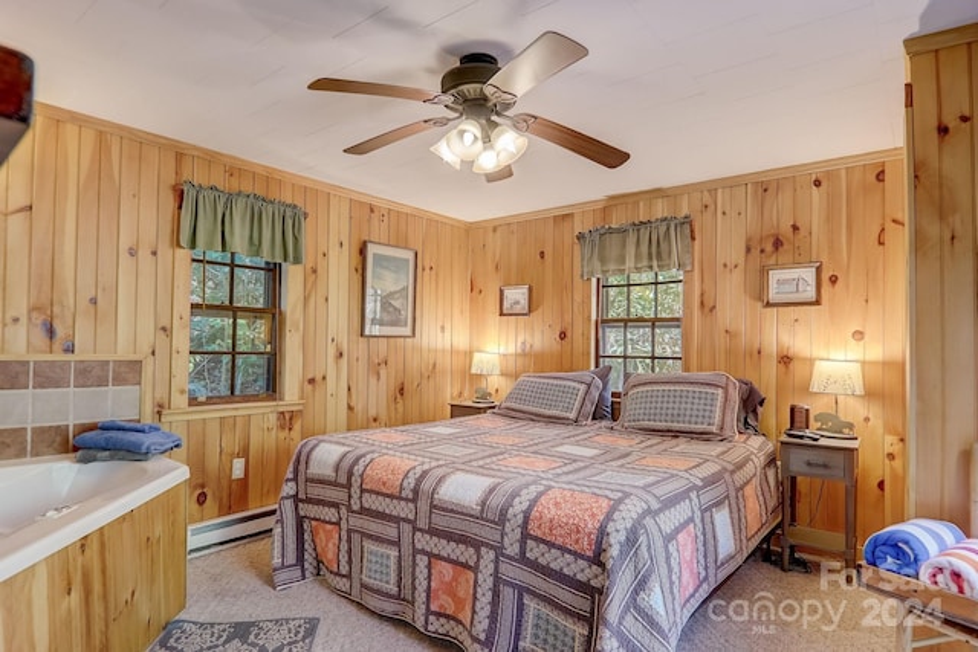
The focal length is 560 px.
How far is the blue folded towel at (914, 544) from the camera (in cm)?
164.4
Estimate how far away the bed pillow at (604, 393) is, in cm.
369.9
